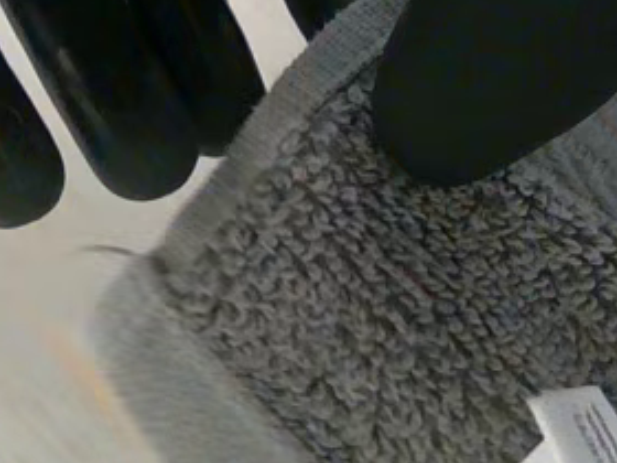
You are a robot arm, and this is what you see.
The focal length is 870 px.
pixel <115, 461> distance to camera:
541 millimeters
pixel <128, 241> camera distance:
580 millimeters
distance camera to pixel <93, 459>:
543 millimeters
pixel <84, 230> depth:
589 millimeters
